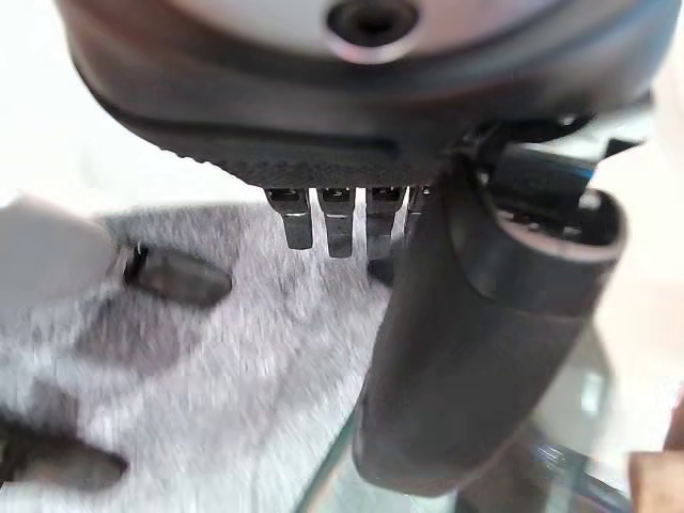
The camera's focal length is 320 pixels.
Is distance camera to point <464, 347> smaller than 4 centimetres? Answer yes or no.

no

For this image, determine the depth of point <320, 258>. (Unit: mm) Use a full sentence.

Along the camera's viewing axis, point <320, 258> is 476 millimetres out.

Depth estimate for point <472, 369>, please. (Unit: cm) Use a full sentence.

The estimated depth of point <472, 369> from the camera is 6.1 centimetres.

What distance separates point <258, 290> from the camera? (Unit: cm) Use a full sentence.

Relative to the camera, point <258, 290> sits at a depth of 45.4 centimetres.

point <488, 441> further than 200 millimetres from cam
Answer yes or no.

no

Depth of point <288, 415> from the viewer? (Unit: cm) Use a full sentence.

The camera sees point <288, 415> at a depth of 46.2 centimetres.

